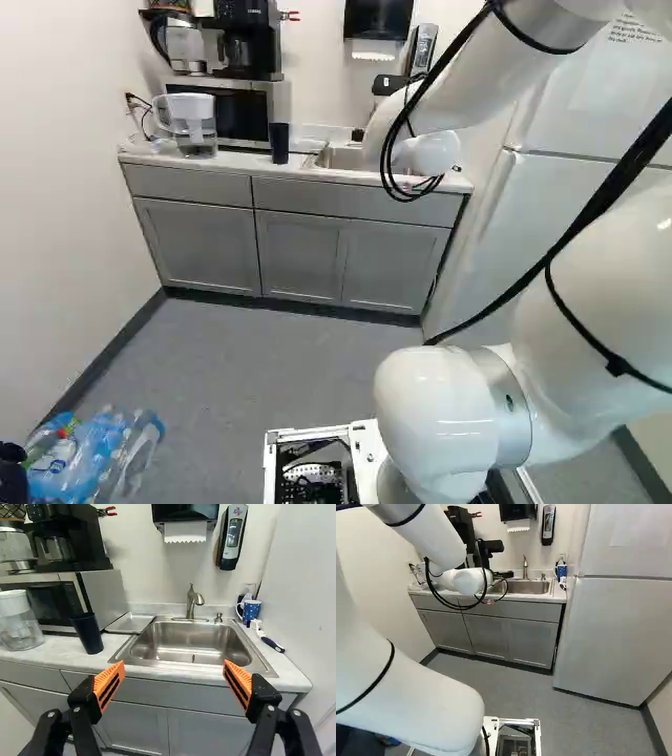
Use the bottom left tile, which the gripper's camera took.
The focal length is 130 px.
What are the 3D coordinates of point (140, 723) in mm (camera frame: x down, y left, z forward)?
(414, 161, 594)

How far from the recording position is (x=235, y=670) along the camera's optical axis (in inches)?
5.92

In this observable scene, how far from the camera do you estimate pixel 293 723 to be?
0.092 metres

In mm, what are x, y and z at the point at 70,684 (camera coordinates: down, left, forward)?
(208, 453, 539)

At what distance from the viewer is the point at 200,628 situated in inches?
32.90

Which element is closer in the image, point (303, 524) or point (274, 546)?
point (303, 524)

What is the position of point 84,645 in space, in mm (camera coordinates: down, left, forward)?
(40, 381, 526)

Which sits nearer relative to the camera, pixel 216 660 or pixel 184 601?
pixel 216 660

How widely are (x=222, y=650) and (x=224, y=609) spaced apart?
0.291m

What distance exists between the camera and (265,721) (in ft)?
0.310

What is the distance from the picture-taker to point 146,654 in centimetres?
76.9

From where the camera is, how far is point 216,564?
0.778 m

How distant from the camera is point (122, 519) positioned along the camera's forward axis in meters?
0.731

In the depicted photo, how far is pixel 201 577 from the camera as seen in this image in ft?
2.750

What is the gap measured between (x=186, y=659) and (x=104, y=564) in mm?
754

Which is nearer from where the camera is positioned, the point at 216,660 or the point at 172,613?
the point at 216,660

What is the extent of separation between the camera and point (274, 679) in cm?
41.6

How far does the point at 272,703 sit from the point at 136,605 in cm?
97.8

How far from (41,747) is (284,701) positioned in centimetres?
61.4

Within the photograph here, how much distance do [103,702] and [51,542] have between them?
0.853 m

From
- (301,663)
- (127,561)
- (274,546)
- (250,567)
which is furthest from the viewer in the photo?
(127,561)

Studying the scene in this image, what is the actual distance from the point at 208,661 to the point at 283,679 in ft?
1.348

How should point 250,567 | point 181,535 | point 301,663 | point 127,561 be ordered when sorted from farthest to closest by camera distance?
point 127,561 → point 250,567 → point 181,535 → point 301,663
